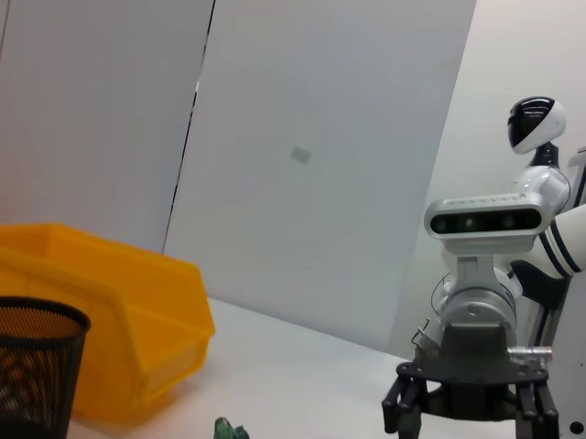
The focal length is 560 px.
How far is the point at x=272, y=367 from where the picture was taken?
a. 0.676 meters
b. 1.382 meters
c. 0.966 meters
a. 0.676 meters
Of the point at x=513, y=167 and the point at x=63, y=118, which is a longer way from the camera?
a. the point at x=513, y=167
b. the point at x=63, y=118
a. the point at x=513, y=167
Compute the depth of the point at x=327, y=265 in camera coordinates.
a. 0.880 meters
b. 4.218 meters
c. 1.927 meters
a. 0.880 meters
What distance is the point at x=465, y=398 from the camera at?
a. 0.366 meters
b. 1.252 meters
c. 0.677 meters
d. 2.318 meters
a. 0.366 meters
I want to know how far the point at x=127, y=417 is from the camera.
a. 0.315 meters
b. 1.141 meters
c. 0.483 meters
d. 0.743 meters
c. 0.483 meters
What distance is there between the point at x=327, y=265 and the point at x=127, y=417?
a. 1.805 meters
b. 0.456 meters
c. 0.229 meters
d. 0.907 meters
b. 0.456 meters
